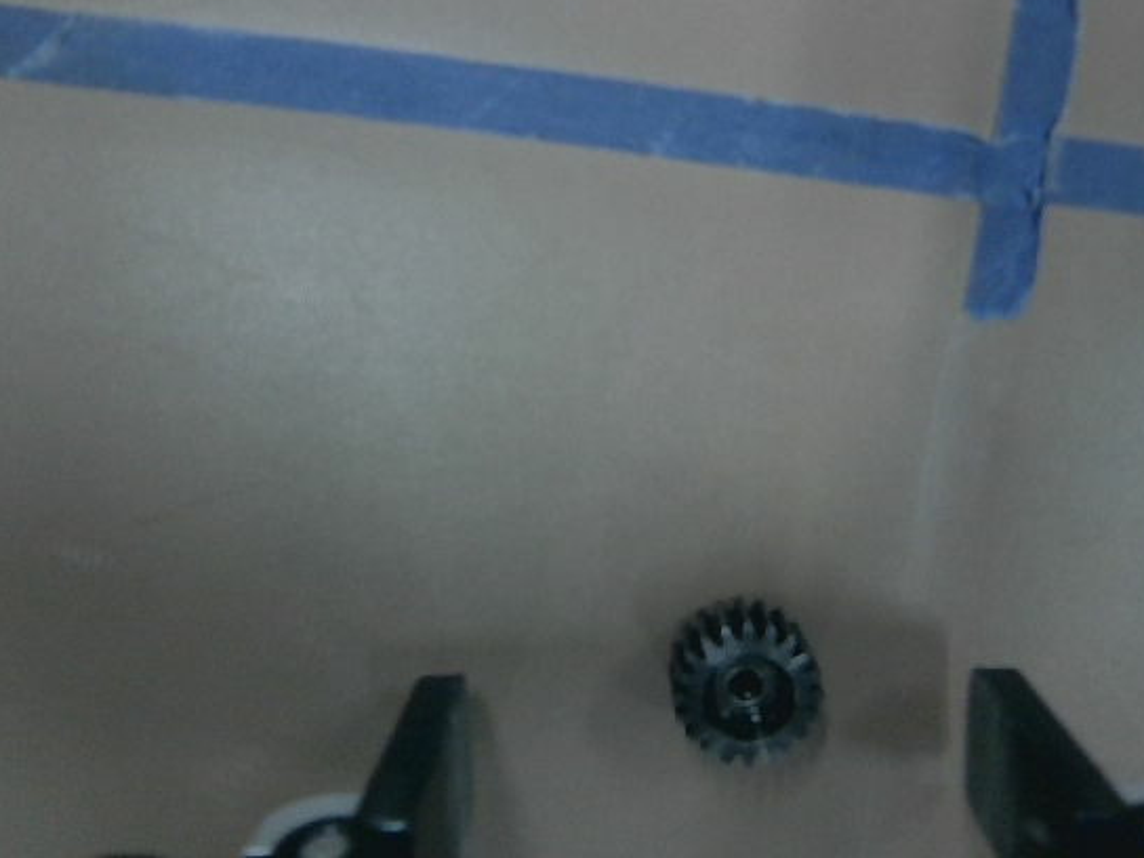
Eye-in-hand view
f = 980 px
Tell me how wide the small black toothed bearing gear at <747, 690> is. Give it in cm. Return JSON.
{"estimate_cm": 2.1}
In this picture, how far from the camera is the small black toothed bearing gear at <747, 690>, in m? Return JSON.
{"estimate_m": 0.144}
